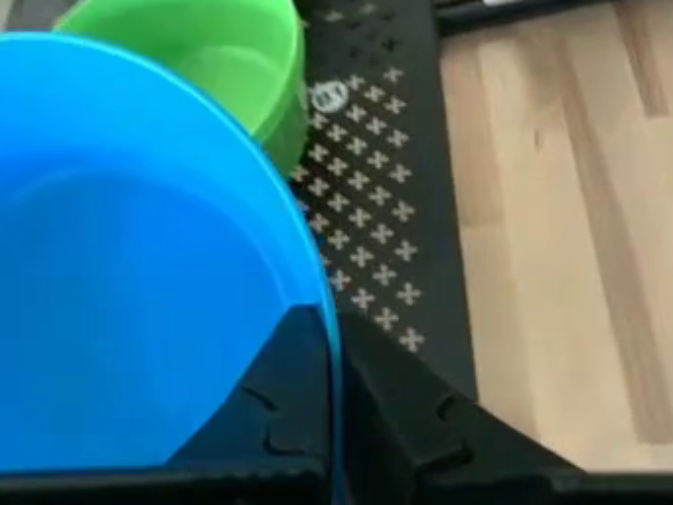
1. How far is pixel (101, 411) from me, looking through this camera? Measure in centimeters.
15.0 cm
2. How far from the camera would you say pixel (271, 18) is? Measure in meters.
0.238 m
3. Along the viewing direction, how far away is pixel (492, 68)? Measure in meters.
0.434 m
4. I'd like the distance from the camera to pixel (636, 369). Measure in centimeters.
33.7 cm
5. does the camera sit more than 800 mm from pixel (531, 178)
No
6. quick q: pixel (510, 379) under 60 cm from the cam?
Yes
